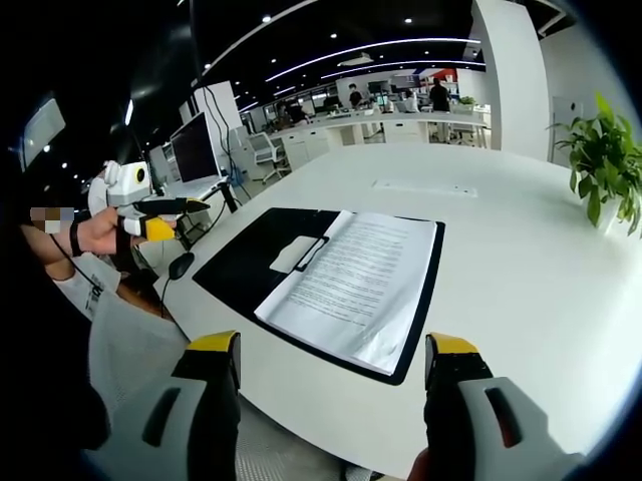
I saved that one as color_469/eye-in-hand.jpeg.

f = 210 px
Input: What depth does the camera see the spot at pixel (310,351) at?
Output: 238 mm
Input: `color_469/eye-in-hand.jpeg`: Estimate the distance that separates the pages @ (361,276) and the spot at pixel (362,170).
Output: 513 mm
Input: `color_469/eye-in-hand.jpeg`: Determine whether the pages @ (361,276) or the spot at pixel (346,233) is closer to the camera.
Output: the pages @ (361,276)
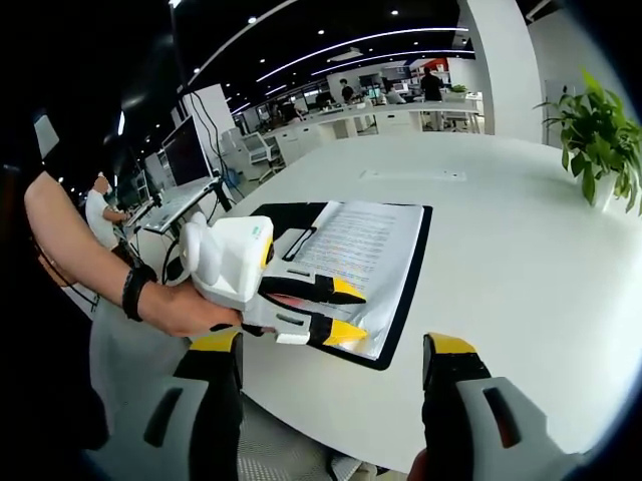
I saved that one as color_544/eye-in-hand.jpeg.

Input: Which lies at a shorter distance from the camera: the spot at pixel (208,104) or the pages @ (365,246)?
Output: the pages @ (365,246)
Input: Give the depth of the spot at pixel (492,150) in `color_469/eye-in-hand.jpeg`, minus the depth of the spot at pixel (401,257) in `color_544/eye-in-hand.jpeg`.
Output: 423 mm
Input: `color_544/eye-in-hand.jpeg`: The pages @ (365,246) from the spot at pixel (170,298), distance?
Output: 281 mm
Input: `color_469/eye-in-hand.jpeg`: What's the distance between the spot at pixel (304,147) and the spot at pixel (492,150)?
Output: 2478 mm
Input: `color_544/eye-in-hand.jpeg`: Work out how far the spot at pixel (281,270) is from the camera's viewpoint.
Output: 223 mm
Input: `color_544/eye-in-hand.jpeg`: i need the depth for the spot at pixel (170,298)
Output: 159 mm
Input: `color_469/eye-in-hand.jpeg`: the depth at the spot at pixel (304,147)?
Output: 2729 mm
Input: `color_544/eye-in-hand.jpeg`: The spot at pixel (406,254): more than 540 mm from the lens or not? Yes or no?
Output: no
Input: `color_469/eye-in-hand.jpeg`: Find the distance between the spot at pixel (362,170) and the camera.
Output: 713 mm
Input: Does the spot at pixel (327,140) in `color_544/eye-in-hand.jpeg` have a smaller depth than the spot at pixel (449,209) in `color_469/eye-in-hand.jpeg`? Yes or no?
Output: no
